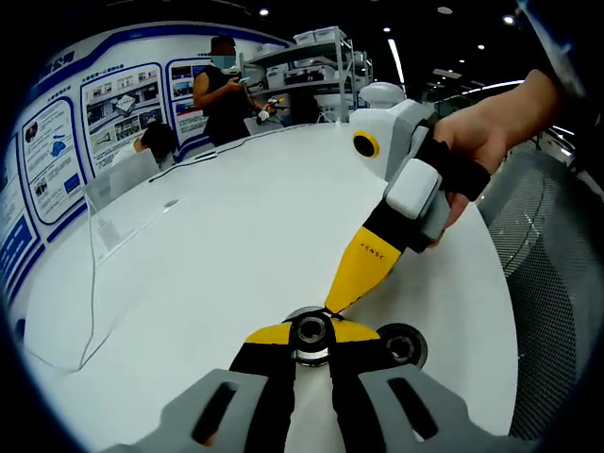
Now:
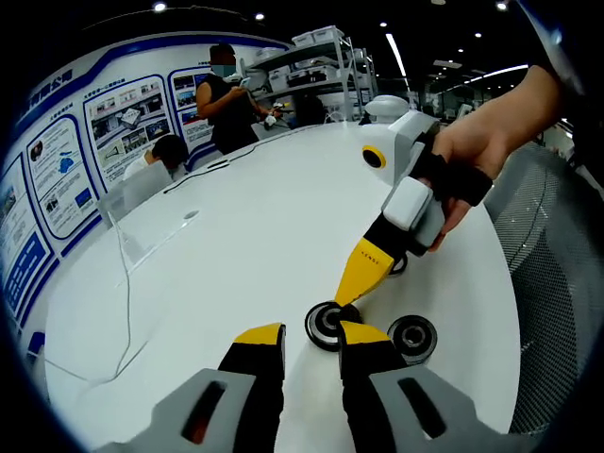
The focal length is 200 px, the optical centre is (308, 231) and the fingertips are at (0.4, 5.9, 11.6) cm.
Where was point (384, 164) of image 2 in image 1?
[377, 153]
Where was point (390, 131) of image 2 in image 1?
[388, 115]
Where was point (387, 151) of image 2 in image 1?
[383, 137]
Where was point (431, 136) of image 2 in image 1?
[431, 124]
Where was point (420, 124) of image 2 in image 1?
[420, 112]
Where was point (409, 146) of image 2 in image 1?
[409, 131]
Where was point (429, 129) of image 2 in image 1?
[430, 118]
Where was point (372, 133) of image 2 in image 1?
[368, 118]
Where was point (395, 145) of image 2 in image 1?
[394, 130]
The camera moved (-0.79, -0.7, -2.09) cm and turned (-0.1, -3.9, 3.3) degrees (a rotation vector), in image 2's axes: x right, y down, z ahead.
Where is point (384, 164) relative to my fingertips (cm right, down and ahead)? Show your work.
In image 1: (377, 153)
Lens distortion: small
With the camera's turn undone = (377, 153) rotated by (0.1, 3.9, -3.3) degrees = (388, 146)
Shift in y = 146 − 164 = -18 px
Pixels from centre = 146 − 231 = -85 px
Depth = (focal length × move down − pixels from centre × move ahead) / shift = (200 × (-0.7) − (-85) × (-2.09)) / (-18) = (-140 − 177.65) / (-18) = -317.65 / (-18) = 17.6 cm
Right of the camera ≈ 7.4 cm
Down from the camera ≈ -6.5 cm
Offset = (right, down, depth) − fingertips = (7.4, -6.5, 17.6) − (0.4, 5.9, 11.6) = (7.0, -12.4, 6.0) cm
Between the fingers? no
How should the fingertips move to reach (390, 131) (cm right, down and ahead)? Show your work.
In image 1: (388, 115)
Lens distortion: too large to triangulate
Estimated depth ≈ 14.2 cm
Right of the camera ≈ 6.9 cm
Down from the camera ≈ -8.3 cm
Offset = (right, down, depth) − fingertips = (6.9, -8.3, 14.2) − (0.4, 5.9, 11.6) = (6.5, -14.2, 2.6) cm
Between the fingers? no
